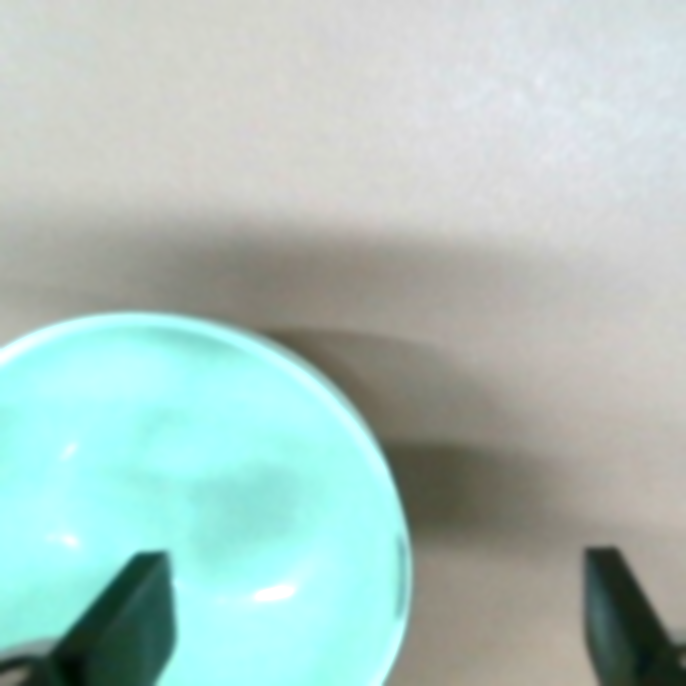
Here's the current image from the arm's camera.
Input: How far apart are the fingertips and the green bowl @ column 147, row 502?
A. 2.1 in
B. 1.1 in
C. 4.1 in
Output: C
